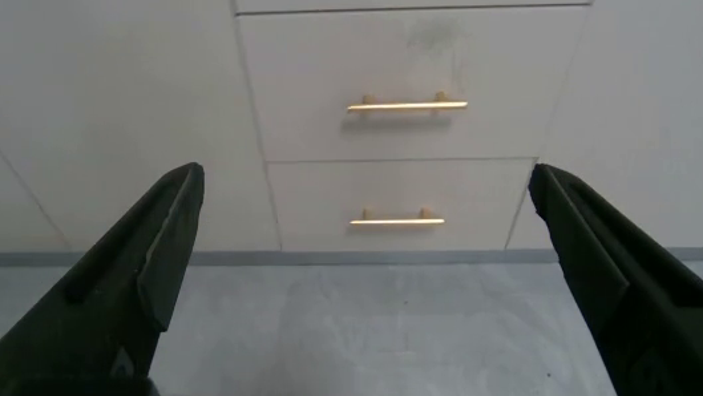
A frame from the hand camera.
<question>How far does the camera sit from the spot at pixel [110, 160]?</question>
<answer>About 66.3 centimetres.</answer>
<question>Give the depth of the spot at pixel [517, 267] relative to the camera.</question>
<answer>About 82.3 centimetres.</answer>
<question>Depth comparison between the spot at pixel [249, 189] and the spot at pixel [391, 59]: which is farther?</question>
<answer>The spot at pixel [249, 189].</answer>
